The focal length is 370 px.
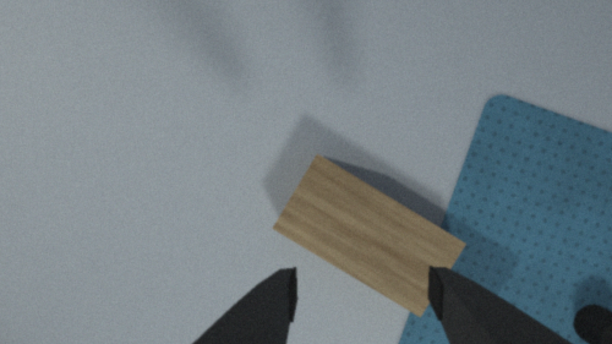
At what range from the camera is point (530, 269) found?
0.246 meters

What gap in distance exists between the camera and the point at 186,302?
26.9cm

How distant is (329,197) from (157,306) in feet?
0.491

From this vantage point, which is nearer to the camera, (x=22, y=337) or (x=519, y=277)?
(x=519, y=277)

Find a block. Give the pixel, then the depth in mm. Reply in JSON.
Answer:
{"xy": [366, 234], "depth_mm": 225}

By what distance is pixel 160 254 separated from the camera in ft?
0.886

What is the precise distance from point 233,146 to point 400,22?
143 mm

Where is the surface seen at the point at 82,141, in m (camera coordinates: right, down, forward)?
(-0.154, -0.021, 0.273)

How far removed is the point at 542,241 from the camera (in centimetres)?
24.5

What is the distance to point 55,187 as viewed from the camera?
0.276 meters

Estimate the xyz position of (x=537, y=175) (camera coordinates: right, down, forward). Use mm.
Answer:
(160, 2, 245)

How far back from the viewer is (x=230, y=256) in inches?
10.47

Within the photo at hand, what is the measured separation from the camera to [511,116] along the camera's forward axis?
246 mm

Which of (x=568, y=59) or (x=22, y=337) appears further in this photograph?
(x=22, y=337)

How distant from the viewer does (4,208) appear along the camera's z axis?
0.916ft

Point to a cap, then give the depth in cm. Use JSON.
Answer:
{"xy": [608, 333], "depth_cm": 21.5}

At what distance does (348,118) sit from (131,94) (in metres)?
0.150
